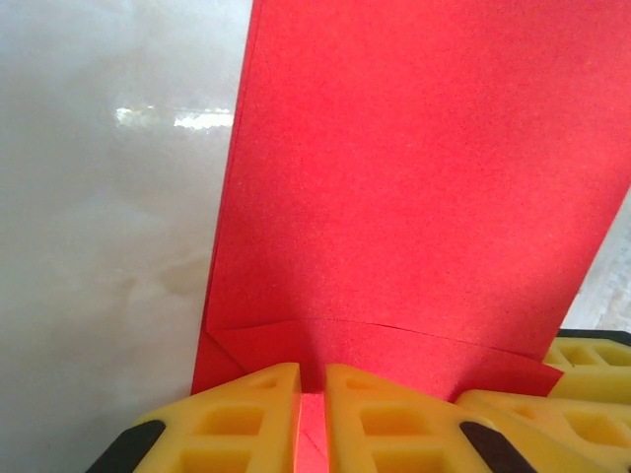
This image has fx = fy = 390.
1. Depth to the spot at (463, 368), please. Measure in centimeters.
10.3 cm
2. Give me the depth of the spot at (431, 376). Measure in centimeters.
10.3 cm
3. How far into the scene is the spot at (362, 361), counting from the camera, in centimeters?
9.8 cm
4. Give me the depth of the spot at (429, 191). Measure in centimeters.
8.7 cm
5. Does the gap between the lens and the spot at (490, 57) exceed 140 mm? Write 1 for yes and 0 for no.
0
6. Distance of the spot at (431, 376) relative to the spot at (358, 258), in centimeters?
4.2 cm
